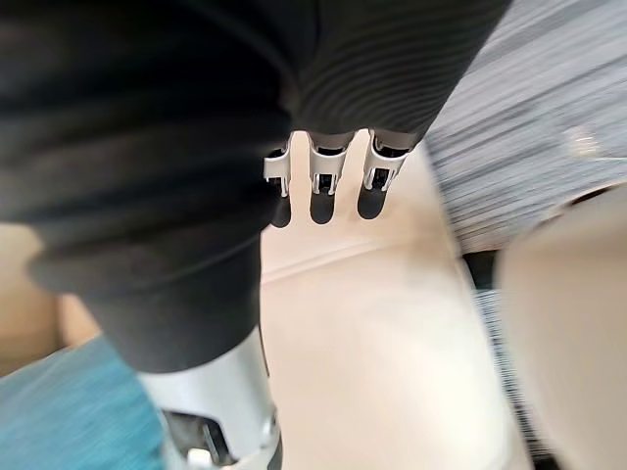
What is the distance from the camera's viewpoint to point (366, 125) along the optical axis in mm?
89

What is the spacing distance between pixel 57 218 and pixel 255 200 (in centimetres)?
3.6

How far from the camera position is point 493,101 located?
532mm

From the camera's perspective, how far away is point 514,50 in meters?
0.522

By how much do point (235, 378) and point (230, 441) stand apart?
0.016 meters

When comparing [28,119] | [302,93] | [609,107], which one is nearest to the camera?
[28,119]

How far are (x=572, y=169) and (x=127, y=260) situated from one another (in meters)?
0.630

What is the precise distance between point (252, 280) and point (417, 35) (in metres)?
0.065

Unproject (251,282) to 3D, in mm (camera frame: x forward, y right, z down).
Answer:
(74, -14, 9)

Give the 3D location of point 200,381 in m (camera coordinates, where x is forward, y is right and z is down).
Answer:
(0.068, -0.025, 0.031)

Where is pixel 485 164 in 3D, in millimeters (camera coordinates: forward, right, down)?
(528, 319, -149)

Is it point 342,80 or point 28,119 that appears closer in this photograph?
point 28,119

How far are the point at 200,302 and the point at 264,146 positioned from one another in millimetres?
37

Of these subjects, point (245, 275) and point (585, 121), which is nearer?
point (245, 275)

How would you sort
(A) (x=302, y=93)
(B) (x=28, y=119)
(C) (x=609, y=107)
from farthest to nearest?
(C) (x=609, y=107) → (A) (x=302, y=93) → (B) (x=28, y=119)

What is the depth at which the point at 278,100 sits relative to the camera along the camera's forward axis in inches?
2.46

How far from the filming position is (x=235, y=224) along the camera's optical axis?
2.54 inches

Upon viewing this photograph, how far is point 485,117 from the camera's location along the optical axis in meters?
0.535

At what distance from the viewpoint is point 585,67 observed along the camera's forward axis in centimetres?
47.1

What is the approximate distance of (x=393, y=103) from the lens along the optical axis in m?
0.081

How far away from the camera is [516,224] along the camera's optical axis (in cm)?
49.6

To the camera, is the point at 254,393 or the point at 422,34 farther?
the point at 254,393
